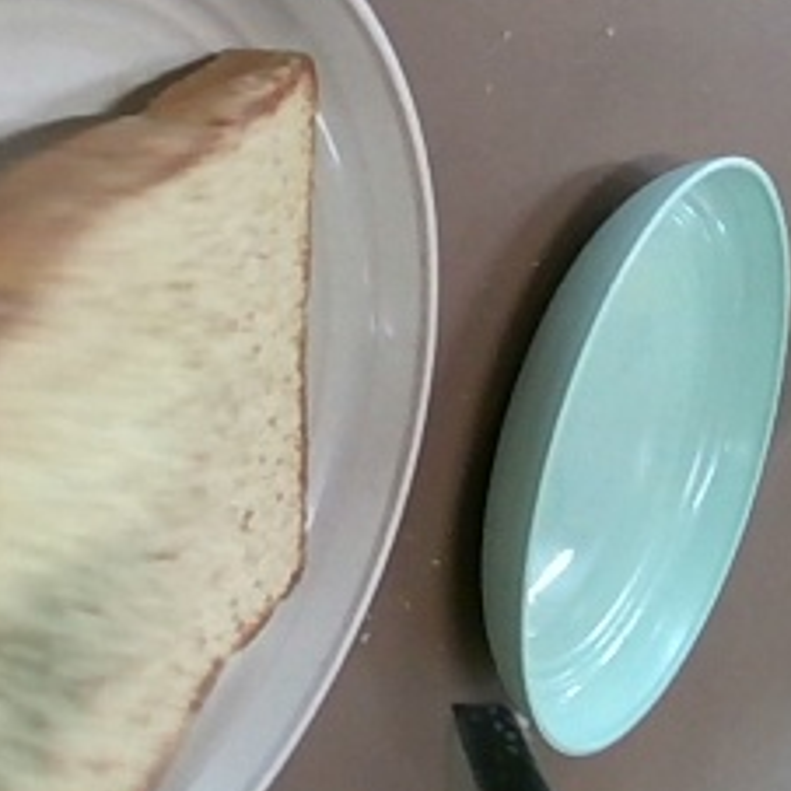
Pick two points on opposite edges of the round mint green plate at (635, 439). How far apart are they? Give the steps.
Actual size ≈ 19.2 cm
Opposite edges: (549, 740), (715, 161)
Apparent size = √((715 - 549)² + (740 - 161)²) = 602 px
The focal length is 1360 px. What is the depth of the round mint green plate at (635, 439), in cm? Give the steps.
Distance = focal length × actual size / apparent size = 1360 × 19.2 / 602 = 43.4 cm
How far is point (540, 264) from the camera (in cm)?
40.6
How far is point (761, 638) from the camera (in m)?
0.698
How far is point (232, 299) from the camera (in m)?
0.219
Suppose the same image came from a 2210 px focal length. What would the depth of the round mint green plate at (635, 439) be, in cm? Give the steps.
Distance = focal length × actual size / apparent size = 2210 × 19.2 / 602 = 70.5 cm
